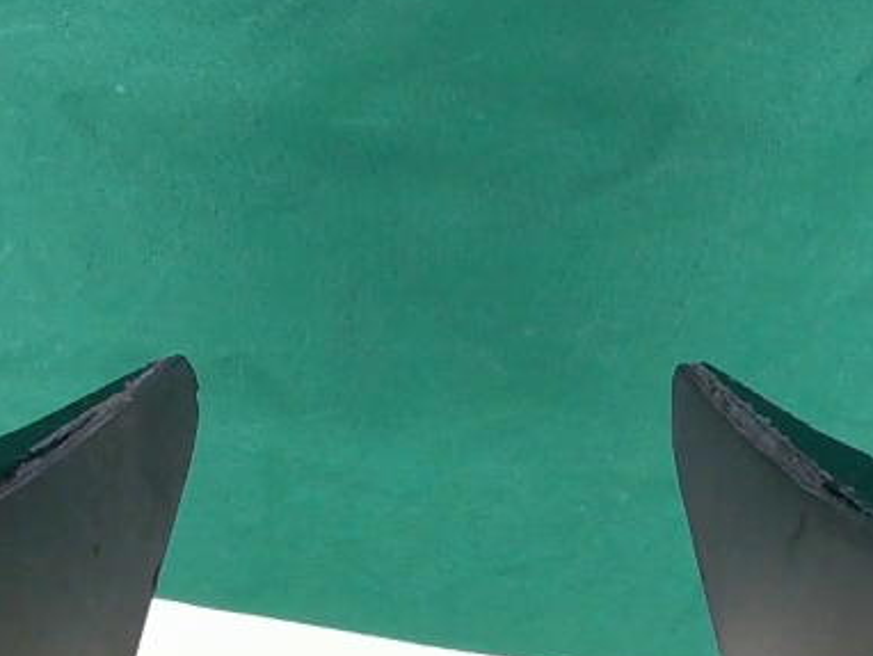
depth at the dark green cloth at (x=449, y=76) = 23.4 cm
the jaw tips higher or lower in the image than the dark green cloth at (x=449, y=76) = lower
